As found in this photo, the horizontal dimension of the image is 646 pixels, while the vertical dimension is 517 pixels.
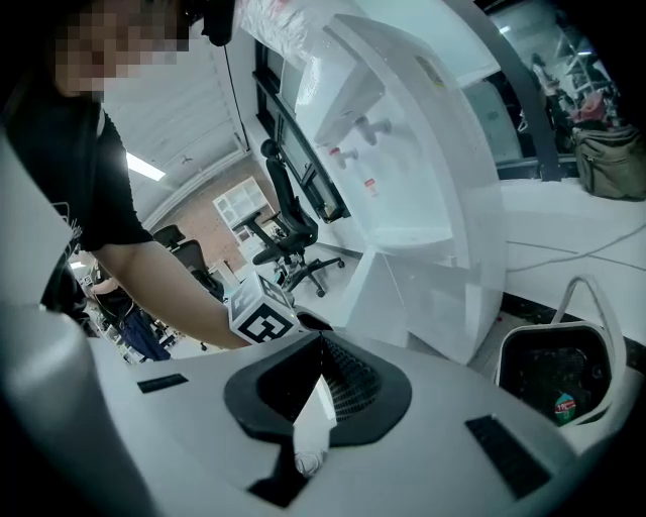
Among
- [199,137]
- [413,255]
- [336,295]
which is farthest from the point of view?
[199,137]

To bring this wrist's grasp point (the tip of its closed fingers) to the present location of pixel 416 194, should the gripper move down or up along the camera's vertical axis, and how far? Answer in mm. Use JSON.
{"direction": "up", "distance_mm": 163}

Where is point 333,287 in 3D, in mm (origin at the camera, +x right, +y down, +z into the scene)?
(95, 237, 1190)

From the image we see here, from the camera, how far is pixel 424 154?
17.1 centimetres

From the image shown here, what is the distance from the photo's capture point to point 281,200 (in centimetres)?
102.6

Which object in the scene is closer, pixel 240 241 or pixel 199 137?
pixel 199 137

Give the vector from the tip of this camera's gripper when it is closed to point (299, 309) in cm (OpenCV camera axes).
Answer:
(-3.6, 4.8, 17.9)

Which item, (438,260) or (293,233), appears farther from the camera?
(293,233)

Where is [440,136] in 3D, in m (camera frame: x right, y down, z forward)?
(0.143, -0.145, 0.125)

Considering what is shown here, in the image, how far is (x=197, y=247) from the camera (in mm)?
1266

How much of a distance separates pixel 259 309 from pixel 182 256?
1.551 meters

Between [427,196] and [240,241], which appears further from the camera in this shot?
[240,241]

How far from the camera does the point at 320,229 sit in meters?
1.986

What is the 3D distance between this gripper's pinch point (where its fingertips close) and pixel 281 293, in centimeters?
12.6

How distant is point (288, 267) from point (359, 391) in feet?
5.511

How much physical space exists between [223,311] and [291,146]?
2.432 metres

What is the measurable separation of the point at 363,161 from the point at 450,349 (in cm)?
58.5

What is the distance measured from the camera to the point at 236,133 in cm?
238.3

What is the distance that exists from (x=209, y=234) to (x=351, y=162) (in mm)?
3686

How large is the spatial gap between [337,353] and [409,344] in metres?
0.559

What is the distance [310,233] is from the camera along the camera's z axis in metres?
1.163

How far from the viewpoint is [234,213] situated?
9.690 ft

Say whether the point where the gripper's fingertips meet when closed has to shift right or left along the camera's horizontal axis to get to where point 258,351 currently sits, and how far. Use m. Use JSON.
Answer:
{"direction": "left", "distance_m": 0.026}

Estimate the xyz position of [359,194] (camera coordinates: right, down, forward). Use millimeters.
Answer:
(97, -159, 362)

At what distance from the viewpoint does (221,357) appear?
0.188 feet

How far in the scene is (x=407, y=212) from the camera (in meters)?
0.276

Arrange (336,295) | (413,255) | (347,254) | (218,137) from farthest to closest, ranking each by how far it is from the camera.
(218,137), (347,254), (336,295), (413,255)
